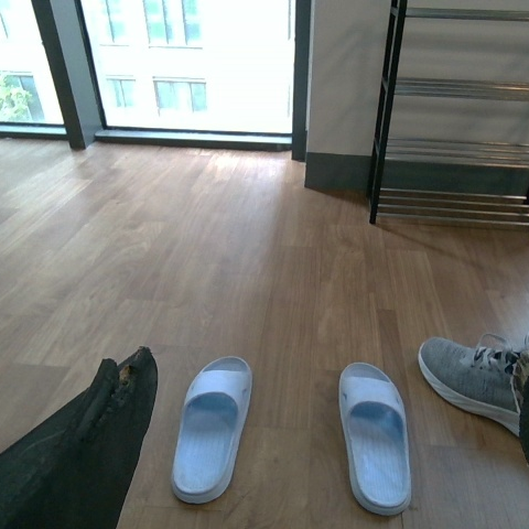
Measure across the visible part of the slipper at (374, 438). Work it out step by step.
Actual size ≈ 8.6 cm
Edge pixels: (346, 442), (406, 434)
Size in pixels = √((406 − 346)² + (442 − 434)²) = 61 px
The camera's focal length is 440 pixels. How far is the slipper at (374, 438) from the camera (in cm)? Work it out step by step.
Depth = focal length × actual size ÷ size in pixels = 440 × 8.6 ÷ 61 = 62.0 cm
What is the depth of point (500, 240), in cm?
112.7
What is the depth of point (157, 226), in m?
1.20
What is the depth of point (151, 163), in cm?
164.9
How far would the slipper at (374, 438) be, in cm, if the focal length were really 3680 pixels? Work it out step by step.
Depth = focal length × actual size ÷ size in pixels = 3680 × 8.6 ÷ 61 = 518.8 cm
